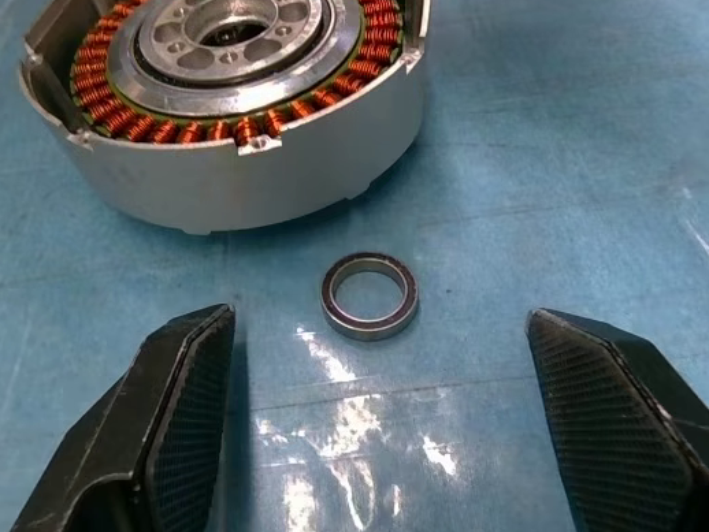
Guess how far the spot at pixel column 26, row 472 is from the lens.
Around 0.096 meters.
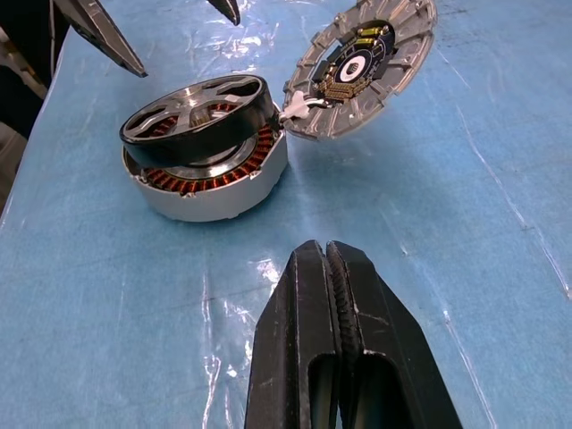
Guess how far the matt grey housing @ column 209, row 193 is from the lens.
Around 0.176 meters.
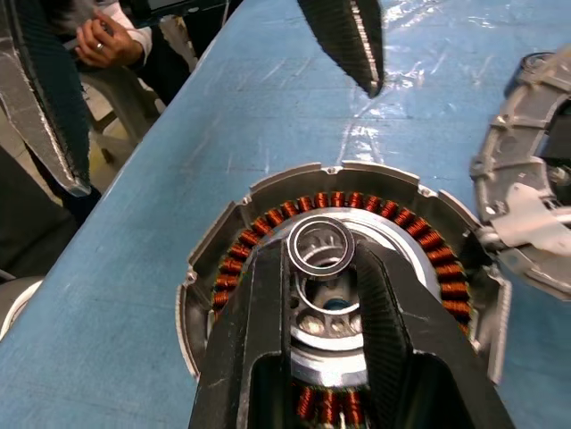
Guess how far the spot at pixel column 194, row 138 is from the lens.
Around 0.232 meters.
